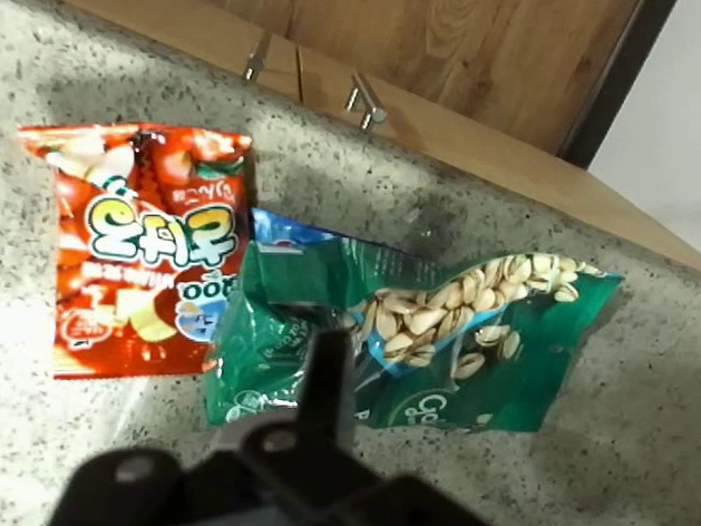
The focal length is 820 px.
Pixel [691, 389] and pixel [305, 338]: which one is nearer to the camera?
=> Pixel [305, 338].
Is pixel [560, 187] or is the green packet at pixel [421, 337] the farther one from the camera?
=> Pixel [560, 187].
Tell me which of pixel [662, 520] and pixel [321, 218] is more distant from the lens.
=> Pixel [662, 520].
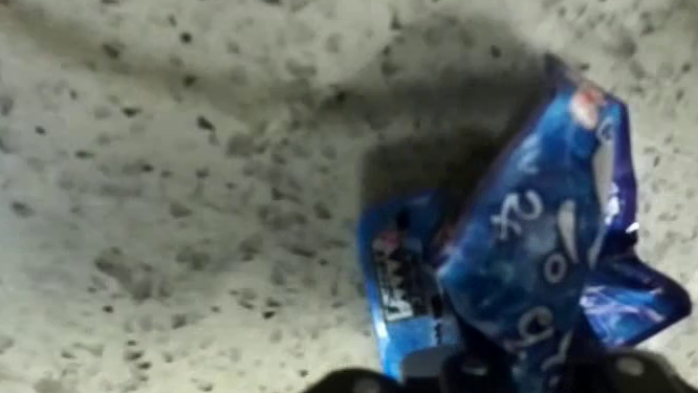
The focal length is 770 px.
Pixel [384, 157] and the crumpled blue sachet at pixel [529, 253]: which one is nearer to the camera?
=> The crumpled blue sachet at pixel [529, 253].
